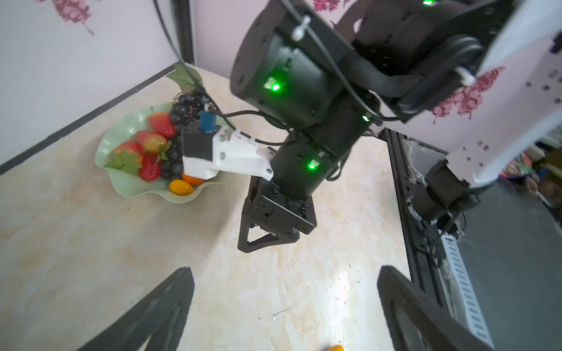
Question: gripper pushed 14 cm where it points... still short of the fruit bowl located at <127, 185>?
Answer: Yes.

Question: Is the fruit bowl located at <127, 185> leftwards compared to the claw?
Answer: Yes.

